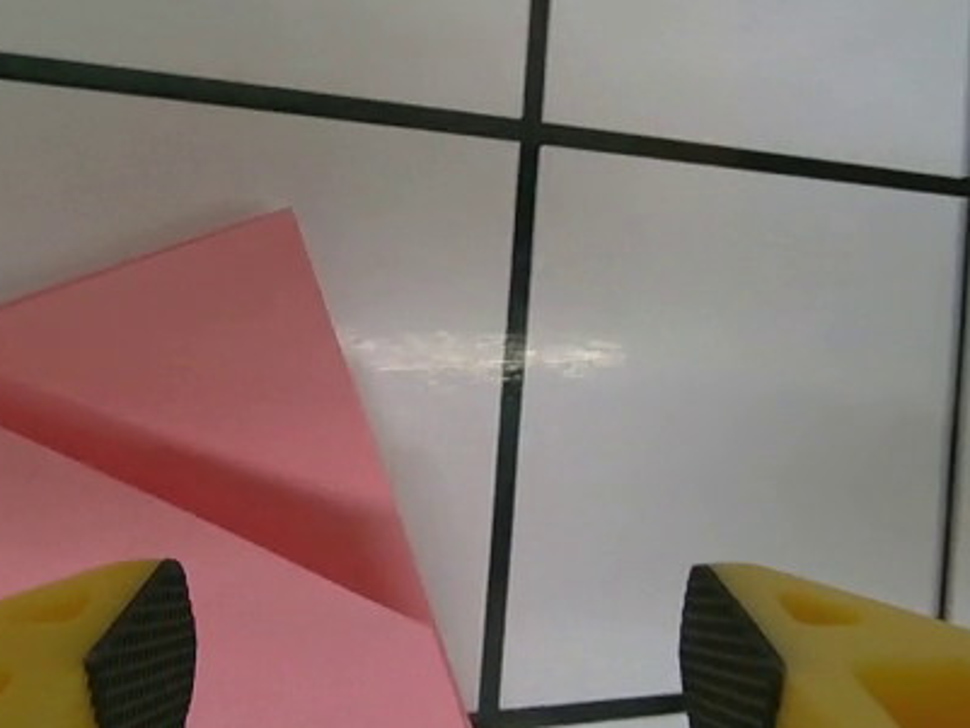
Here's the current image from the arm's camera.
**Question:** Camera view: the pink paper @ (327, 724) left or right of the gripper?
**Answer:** left

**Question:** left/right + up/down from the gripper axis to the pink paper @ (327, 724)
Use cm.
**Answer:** left 1.7, down 6.0

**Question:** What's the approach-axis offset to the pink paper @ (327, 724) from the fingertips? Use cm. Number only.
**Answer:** 3.2

